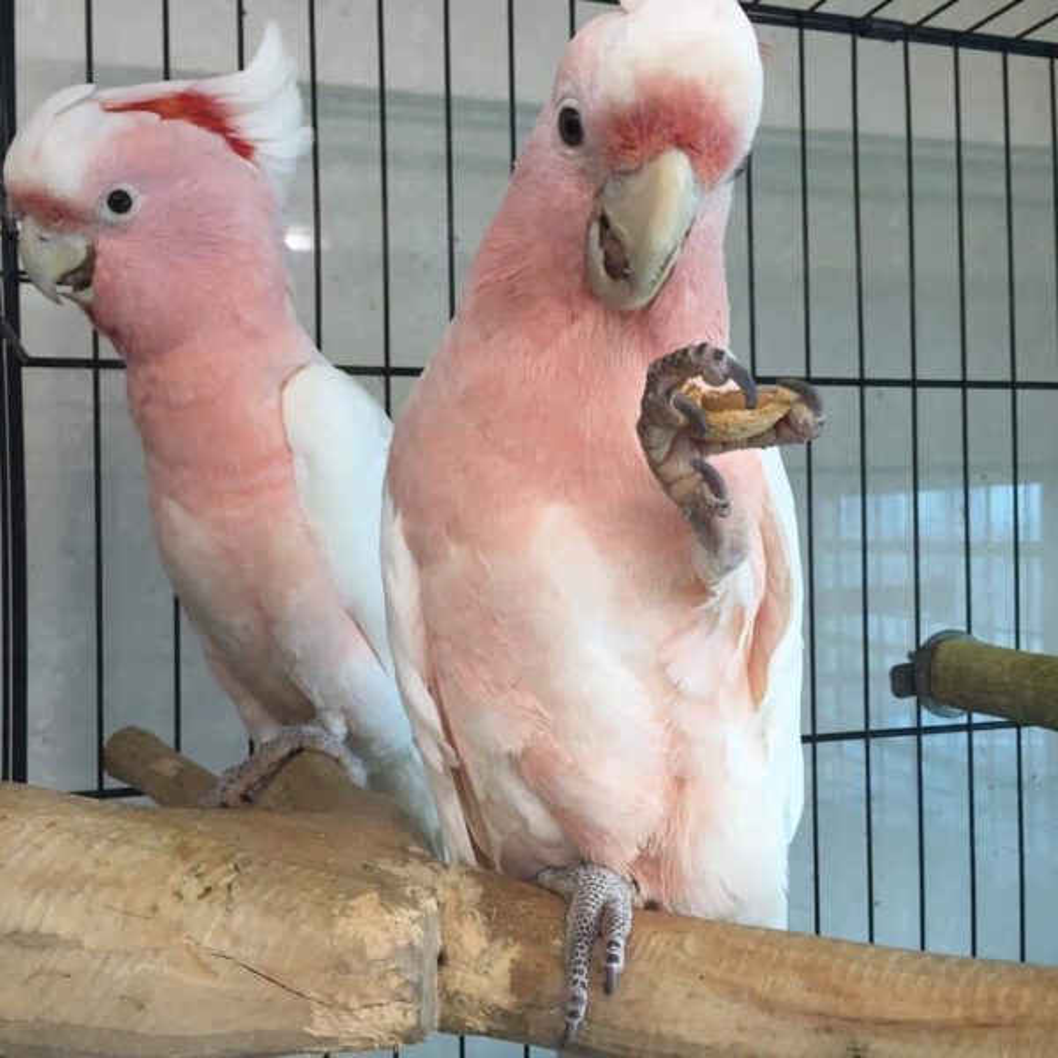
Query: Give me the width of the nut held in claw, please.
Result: Roughly 1.4cm.
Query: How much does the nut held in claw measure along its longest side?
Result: close to 3.2cm
